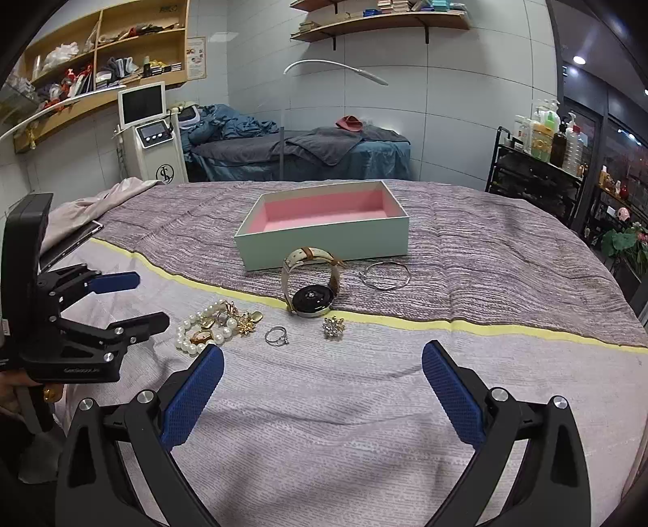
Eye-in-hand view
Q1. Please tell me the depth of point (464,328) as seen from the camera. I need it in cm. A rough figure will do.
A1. ~18cm

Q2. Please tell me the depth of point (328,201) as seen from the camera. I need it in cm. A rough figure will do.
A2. ~39cm

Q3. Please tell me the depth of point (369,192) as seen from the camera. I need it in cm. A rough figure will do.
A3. ~38cm

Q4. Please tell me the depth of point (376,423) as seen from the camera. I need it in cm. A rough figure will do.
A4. ~13cm

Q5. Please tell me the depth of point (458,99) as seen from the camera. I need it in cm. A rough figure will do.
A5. ~93cm

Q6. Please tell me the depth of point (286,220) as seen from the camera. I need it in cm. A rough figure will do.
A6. ~40cm

